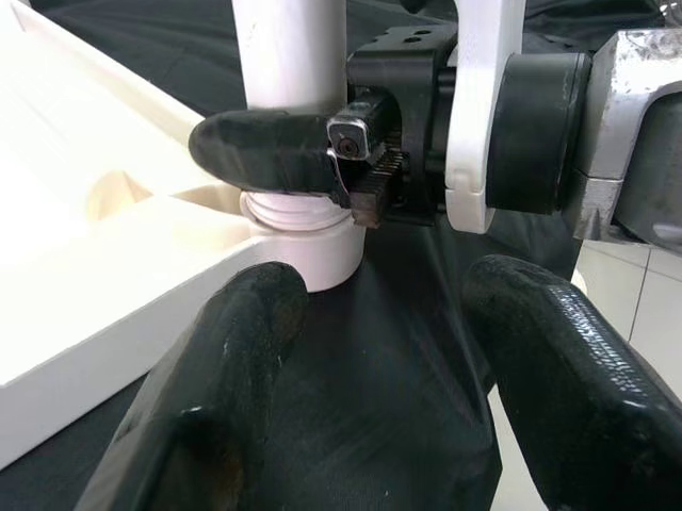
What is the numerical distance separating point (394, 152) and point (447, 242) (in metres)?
0.10

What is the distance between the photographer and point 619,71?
0.303ft

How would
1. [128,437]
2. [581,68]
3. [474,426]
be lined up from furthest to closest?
[474,426] → [581,68] → [128,437]

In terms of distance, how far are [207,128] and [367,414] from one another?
0.11 m

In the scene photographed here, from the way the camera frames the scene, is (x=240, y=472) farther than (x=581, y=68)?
No

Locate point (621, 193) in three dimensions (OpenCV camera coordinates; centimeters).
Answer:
(6.5, -1.4, 10.1)

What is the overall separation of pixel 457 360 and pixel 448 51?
106mm

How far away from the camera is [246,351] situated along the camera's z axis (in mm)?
65

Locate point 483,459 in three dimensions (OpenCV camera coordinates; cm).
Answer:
(4.4, 6.5, 13.8)

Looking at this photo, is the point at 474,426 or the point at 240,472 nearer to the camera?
the point at 240,472

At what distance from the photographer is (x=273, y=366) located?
75 mm

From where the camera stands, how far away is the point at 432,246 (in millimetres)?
208

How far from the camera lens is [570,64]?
0.10 metres

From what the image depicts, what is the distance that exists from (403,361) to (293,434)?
4.8 cm

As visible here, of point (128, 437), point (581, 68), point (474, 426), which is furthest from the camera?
point (474, 426)

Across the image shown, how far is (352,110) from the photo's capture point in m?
0.11

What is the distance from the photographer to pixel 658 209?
0.10 meters

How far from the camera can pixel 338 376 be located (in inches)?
6.25

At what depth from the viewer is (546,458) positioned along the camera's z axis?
6.6 centimetres

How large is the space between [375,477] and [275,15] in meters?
0.14

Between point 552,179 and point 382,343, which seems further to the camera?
point 382,343

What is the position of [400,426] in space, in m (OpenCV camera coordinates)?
(0.019, 0.058, 0.146)
